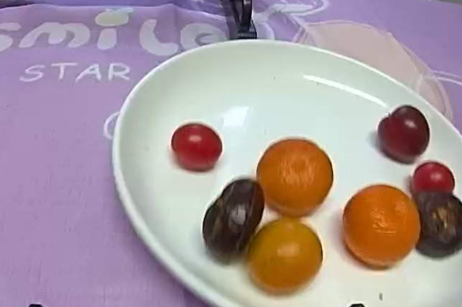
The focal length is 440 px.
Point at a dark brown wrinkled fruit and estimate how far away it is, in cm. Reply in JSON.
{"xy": [231, 220], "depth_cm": 20.6}
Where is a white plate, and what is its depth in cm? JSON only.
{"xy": [259, 94], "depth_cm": 32.3}
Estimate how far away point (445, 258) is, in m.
0.242
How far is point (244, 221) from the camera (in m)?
0.207
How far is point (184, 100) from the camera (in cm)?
30.1
